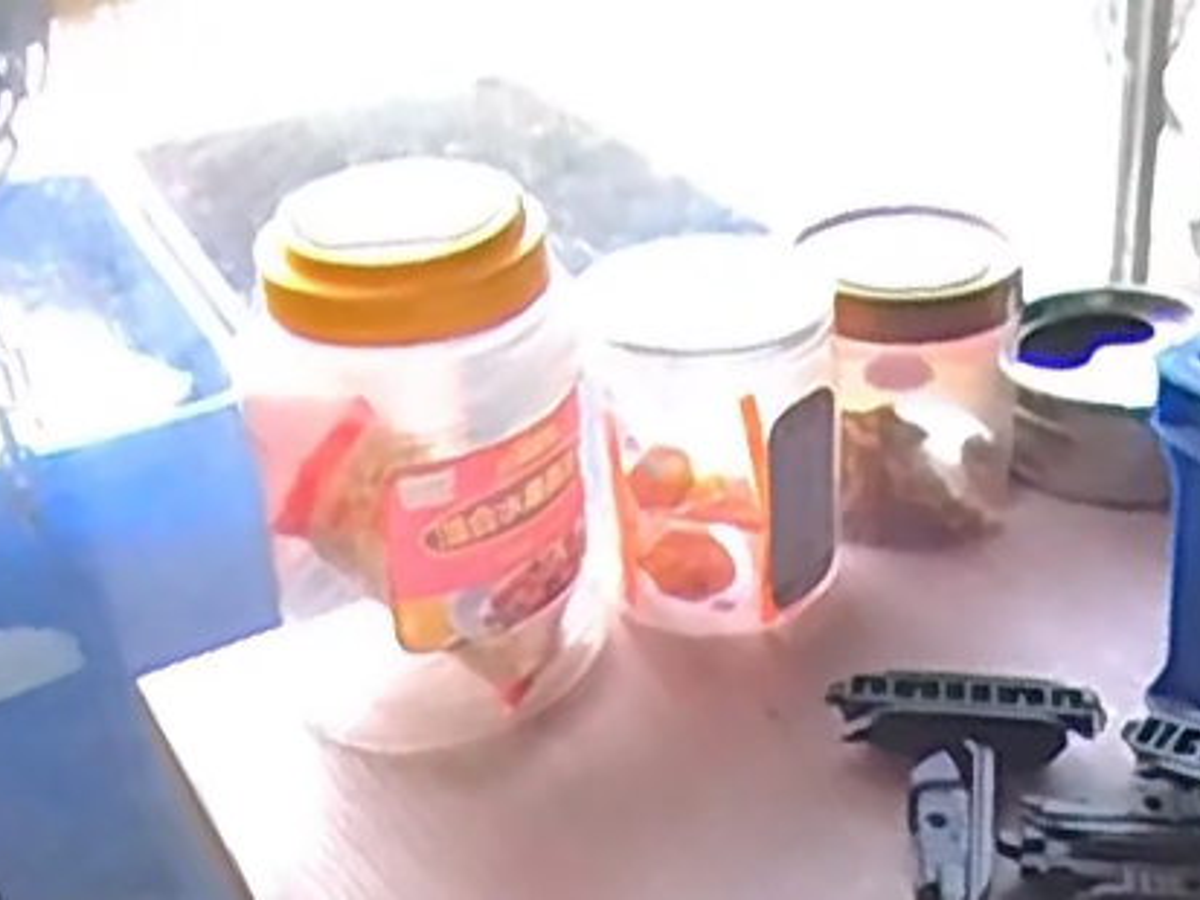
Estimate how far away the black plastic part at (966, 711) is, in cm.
51.8
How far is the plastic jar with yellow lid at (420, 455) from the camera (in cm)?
53.7
